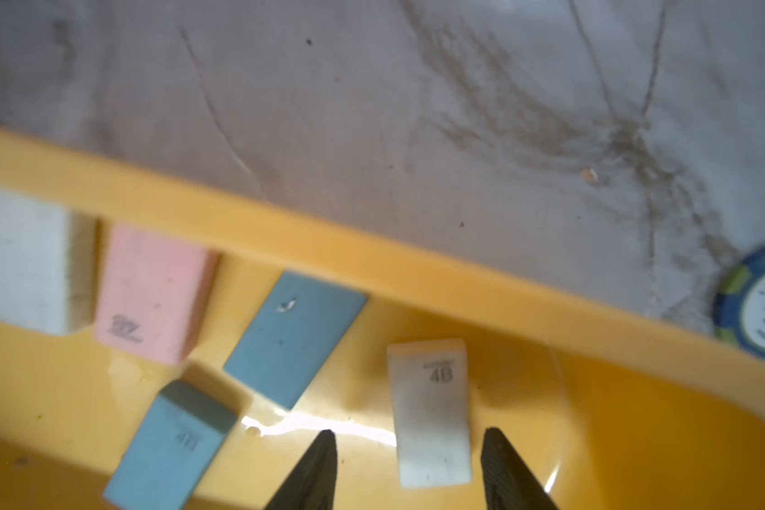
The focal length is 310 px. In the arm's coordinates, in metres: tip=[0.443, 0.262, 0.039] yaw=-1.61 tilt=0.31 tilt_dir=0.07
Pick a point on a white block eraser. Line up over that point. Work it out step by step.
White block eraser: pixel (430, 406)
Spot straight below the gripper: (413, 441)
Offset right in the picture: about 0.006 m
Offset up in the picture: about 0.012 m
Picture right, in the arm's axes = (cos(yaw), sin(yaw)) = (cos(-1.61), sin(-1.61)) = (-0.039, -0.999)
Picture up, in the arm's axes = (-sin(yaw), cos(yaw)) = (0.999, -0.039)
Move = offset right * picture right + offset up * picture up = 0.006 * (-0.039, -0.999) + 0.012 * (0.999, -0.039) = (0.012, -0.006) m
New position = tip + move = (0.443, 0.262) + (0.012, -0.006) = (0.455, 0.256) m
Distance to move = sqrt(0.012^2 + (-0.006)^2) = 0.013 m
Lined up to begin with (within 0.02 m)? 0.013 < 0.02, so yes
